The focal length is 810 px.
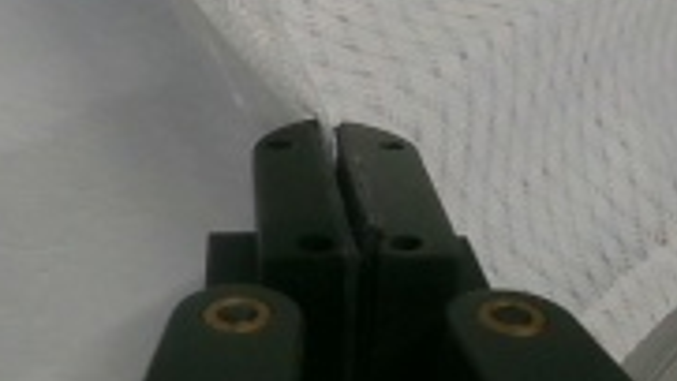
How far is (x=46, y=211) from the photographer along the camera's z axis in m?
0.121

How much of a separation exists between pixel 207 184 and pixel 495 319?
0.194ft

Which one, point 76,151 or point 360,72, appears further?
point 360,72

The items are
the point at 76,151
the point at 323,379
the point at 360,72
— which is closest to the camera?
the point at 323,379

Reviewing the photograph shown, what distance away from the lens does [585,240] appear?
168mm

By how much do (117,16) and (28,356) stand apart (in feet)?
0.171

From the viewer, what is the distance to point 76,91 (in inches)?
4.94

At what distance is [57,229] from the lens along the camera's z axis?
0.398 feet

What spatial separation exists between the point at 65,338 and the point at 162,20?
51 millimetres

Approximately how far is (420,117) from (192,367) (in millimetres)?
99

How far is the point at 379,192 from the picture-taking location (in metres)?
0.093

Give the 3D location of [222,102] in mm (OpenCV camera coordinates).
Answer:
(-18, -14, 127)

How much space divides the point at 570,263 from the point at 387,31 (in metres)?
0.059

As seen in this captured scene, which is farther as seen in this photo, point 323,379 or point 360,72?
point 360,72

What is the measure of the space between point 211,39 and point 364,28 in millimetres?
43

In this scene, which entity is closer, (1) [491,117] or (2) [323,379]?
(2) [323,379]

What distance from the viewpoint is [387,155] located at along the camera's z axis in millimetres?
102

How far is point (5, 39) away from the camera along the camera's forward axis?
0.127 meters

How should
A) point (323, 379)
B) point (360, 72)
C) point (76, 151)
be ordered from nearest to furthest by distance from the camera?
point (323, 379)
point (76, 151)
point (360, 72)

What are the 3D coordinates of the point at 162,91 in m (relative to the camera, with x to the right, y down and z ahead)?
(-0.027, -0.015, 0.121)

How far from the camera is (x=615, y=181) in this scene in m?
0.177

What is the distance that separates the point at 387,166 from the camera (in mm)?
99

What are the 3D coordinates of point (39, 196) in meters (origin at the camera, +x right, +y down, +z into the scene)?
(-0.046, 0.001, 0.121)
